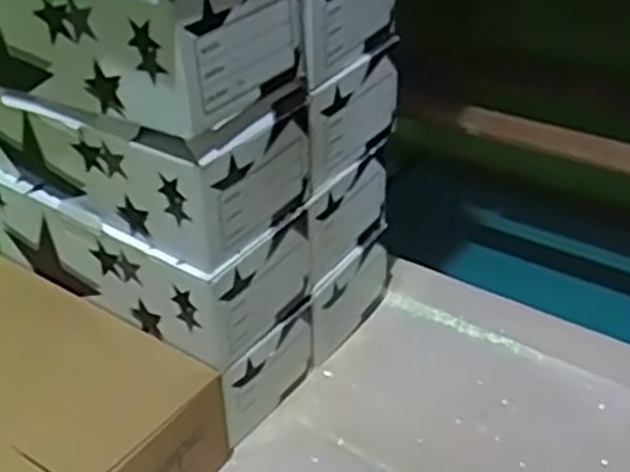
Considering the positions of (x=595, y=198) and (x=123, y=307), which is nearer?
(x=123, y=307)

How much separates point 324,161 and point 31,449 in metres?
0.307

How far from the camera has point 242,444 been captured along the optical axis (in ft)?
2.320

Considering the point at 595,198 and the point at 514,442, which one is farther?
the point at 595,198

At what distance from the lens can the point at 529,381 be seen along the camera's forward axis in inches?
29.38

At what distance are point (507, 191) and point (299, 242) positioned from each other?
0.650m

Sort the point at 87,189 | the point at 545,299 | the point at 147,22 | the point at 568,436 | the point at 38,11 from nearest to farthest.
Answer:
the point at 147,22
the point at 38,11
the point at 87,189
the point at 568,436
the point at 545,299

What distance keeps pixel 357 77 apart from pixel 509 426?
317 millimetres

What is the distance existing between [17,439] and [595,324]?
2.693ft

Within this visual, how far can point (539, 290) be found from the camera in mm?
1184

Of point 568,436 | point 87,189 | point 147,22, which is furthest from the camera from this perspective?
point 568,436

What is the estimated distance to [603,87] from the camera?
1013mm

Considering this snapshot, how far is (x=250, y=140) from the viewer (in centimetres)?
57.7

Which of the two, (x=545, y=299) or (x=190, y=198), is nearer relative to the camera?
(x=190, y=198)

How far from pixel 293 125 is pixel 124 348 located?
21.8 cm

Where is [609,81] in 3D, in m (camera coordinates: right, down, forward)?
(0.347, -0.182, 1.000)

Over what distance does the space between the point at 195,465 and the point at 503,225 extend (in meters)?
0.701

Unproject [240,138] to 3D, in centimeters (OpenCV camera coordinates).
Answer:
(-5.0, -6.6, 56.8)

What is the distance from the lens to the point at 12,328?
67.3 centimetres

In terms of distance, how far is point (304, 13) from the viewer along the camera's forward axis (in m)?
0.586

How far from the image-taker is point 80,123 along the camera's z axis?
0.593 m

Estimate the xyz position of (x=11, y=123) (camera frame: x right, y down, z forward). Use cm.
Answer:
(-24.4, -9.0, 66.7)

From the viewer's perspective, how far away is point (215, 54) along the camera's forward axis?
0.522 metres
